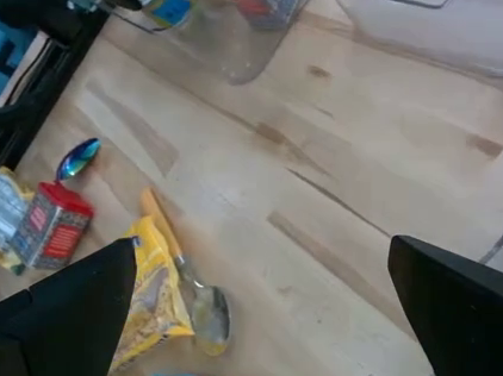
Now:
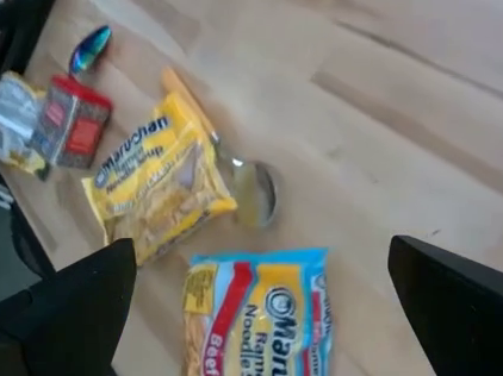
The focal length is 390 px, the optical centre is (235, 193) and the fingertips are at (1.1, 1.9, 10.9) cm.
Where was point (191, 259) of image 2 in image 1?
out of view
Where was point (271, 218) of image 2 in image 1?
[224, 346]
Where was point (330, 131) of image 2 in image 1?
[282, 268]
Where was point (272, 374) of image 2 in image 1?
out of view
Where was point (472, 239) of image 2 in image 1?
out of view
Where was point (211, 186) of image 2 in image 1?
[171, 311]
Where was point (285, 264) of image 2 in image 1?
out of view
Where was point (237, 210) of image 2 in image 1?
[194, 335]
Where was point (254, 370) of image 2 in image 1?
out of view
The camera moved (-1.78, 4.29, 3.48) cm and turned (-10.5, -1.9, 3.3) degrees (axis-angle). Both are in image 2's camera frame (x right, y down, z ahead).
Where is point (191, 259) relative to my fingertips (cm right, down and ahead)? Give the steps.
Match in image 1: out of view, so can't triangulate
Estimated depth ≈ 30.0 cm
Right of the camera = (x − centre x) × depth / focal length = (191 − 235) × 30.0 / 390 = -3.4 cm
Down from the camera = (y − centre y) × depth / focal length = (259 − 193) × 30.0 / 390 = 5.1 cm
Offset = (right, down, depth) − fingertips = (-3.4, 5.1, 30.0) − (1.1, 1.9, 10.9) = (-4.5, 3.2, 19.1) cm
Would the fingertips close on that exact spot? no
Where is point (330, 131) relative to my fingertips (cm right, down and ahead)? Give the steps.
Match in image 1: (282, 268)
Lens distortion: small
Without the rotation = (282, 268) rotated by (10.5, 1.9, -3.3) degrees = (296, 193)
Parallax in y = 193 − 131 = 62 px
Pixels from centre = 193 − 193 = 0 px
Depth = (focal length × move down − pixels from centre × move ahead) / parallax = (390 × 4.29 − 0 × 3.48) / 62 = (1673.1 − 0) / 62 = 1673.1 / 62 = 27.0 cm
Right of the camera = (x − centre x) × depth / focal length = (330 − 235) × 27.0 / 390 = 6.6 cm
Down from the camera = (y − centre y) × depth / focal length = (131 − 193) × 27.0 / 390 = -4.3 cm
Offset = (right, down, depth) − fingertips = (6.6, -4.3, 27.0) − (1.1, 1.9, 10.9) = (5.5, -6.2, 16.1) cm
Would the fingertips close on that exact spot? no
